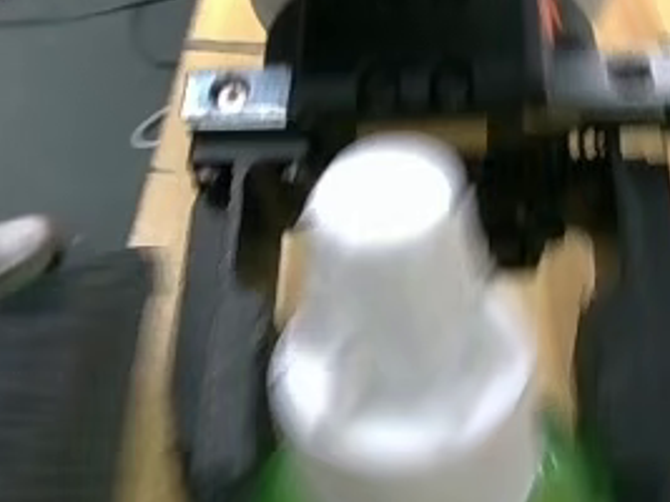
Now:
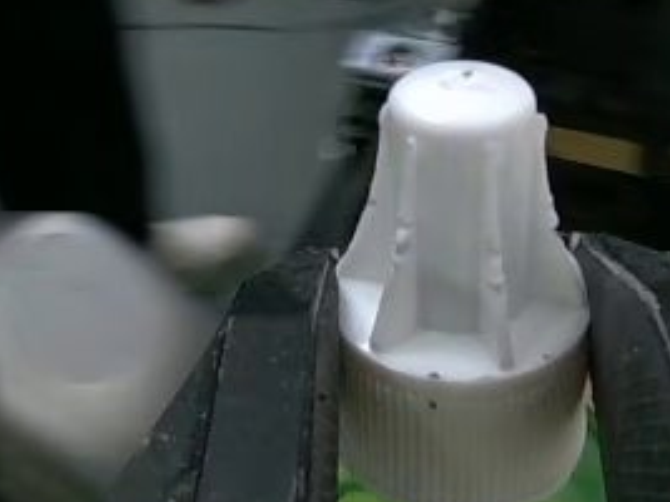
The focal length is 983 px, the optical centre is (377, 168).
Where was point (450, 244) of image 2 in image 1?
moved
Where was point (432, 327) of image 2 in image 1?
moved
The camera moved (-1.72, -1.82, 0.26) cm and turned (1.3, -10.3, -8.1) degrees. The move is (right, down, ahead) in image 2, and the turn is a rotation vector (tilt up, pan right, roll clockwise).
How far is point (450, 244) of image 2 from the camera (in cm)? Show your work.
In image 1: it moved, so can't triangulate
Estimated depth ≈ 8.9 cm
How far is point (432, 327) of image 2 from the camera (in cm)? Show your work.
In image 1: it moved, so can't triangulate
Estimated depth ≈ 9.2 cm
